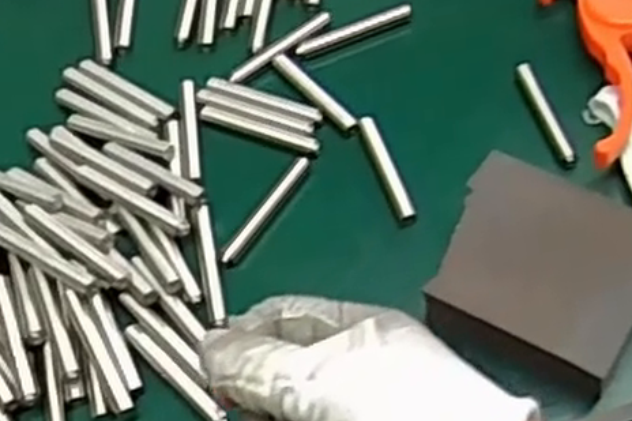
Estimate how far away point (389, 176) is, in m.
0.429
